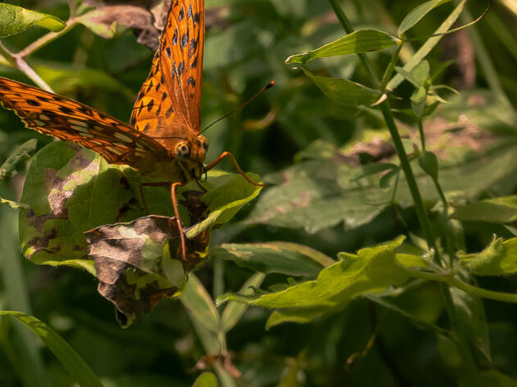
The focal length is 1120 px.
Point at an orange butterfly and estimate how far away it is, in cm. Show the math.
Pixel: (153, 107)
Opposite edges: (59, 138), (202, 59)
Span in pixels = √((202 − 59)² + (138 − 59)²) = 163 px
Actual span ≈ 2.5 cm
Distance from the camera = focal length × actual span / span in pixels = 1120 × 2.5 / 163 = 17.2 cm
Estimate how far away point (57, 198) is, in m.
0.165
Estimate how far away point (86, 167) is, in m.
0.171
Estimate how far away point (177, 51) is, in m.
0.172
